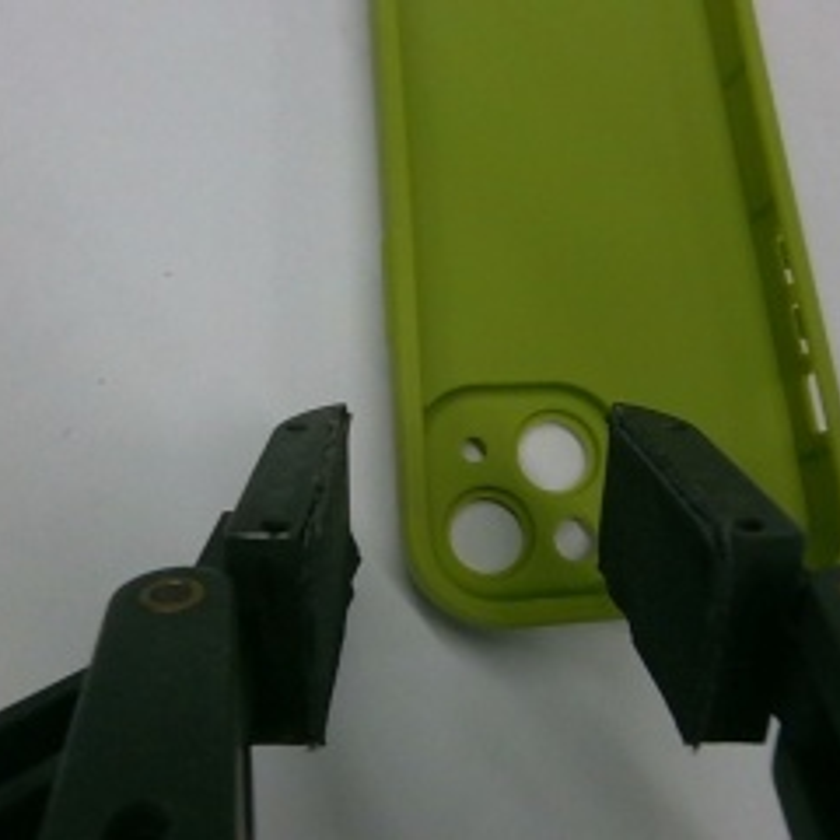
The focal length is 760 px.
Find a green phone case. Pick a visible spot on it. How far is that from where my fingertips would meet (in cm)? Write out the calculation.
Where the fingertips would meet: pixel (475, 463), depth ≈ 11.2 cm
Green phone case: pixel (600, 285), depth ≈ 14.2 cm
Ahead = object depth - fingertip depth = 14.2 - 11.2 = 3.0 cm
Right of the fingertips ≈ 2.6 cm
Down from the fingertips ≈ -3.2 cm
Distance = √(ahead² + right² + down²) = √(3.0² + 2.6² + (-3.2)²) = 5.1 cm
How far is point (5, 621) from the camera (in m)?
0.116
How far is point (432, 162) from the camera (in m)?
0.144
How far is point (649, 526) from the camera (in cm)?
8.4
